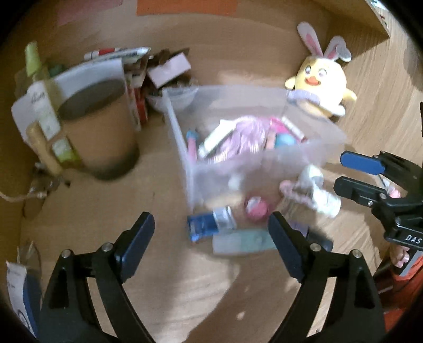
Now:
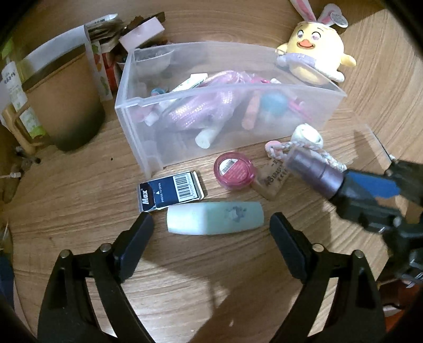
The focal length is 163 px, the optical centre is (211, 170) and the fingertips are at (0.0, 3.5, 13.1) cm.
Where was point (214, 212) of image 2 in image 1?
[246, 238]
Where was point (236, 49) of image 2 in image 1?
[252, 91]
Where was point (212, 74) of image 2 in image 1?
[235, 118]
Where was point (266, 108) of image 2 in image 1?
[279, 152]
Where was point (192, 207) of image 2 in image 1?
[230, 235]
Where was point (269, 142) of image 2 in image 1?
[282, 181]
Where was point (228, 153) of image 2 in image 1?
[252, 194]
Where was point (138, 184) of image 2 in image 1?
[185, 218]
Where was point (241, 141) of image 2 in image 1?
[261, 181]
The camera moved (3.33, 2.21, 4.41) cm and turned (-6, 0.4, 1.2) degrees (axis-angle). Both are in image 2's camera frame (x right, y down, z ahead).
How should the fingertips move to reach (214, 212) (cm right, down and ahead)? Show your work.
Match in image 1: (246, 238)
Lens distortion: too large to triangulate
Estimated depth: about 11.2 cm
Right of the camera = (x - centre x) * depth / focal length = (214 - 211) * 11.2 / 163 = 0.2 cm
Down from the camera = (y - centre y) * depth / focal length = (212 - 170) * 11.2 / 163 = 2.9 cm
Offset = (right, down, depth) - fingertips = (0.2, 2.9, 11.2) - (0.0, 3.5, 13.1) = (0.2, -0.6, -1.9) cm
Would the fingertips close on that exact spot? yes
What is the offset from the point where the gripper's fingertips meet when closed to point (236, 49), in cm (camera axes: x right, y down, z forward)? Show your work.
Match in image 1: (252, 91)
Lens distortion: too large to triangulate
Estimated depth: about 20.4 cm
Right of the camera: about 3.9 cm
Down from the camera: about -19.4 cm
Offset = (right, down, depth) - fingertips = (3.9, -19.4, 20.4) - (0.0, 3.5, 13.1) = (3.9, -22.9, 7.3) cm
Would the fingertips close on that exact spot? no
